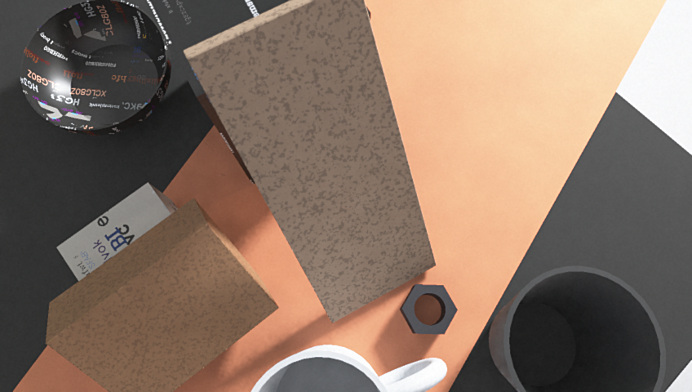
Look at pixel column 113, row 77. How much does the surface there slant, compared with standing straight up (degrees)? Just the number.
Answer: 90
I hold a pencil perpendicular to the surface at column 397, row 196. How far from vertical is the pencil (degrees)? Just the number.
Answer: 54
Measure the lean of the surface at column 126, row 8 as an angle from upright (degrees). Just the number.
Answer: 6
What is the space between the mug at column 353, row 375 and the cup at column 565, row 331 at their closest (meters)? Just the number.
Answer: 0.03
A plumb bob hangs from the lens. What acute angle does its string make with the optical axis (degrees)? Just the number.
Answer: 15
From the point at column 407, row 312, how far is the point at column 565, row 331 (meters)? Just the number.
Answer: 0.11
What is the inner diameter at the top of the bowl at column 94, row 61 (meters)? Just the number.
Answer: 0.10
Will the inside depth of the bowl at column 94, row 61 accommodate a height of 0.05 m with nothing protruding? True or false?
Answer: False.
